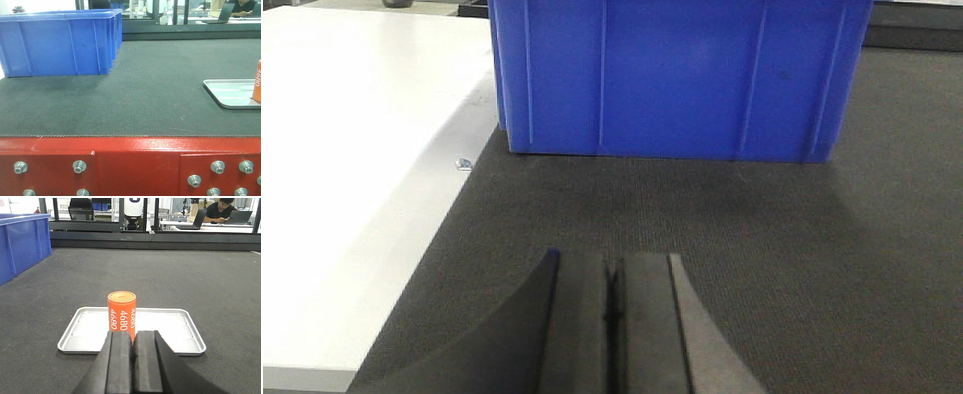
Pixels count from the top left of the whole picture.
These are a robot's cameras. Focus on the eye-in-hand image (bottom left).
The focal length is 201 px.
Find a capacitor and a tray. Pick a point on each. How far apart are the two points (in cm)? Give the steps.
Capacitor: at (121, 312), depth ≈ 28.3 cm
Tray: at (163, 328), depth ≈ 38.1 cm
Offset across the image ≈ 8.5 cm
Depth offset = 38.1 − 28.3 = 9.8 cm
Straight-line distance = √(offset across the image² + depth offset²) = √(8.5² + 9.8²) = 13.0 cm
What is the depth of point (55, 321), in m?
0.403
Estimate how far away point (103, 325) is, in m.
0.389
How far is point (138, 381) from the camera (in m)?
0.076
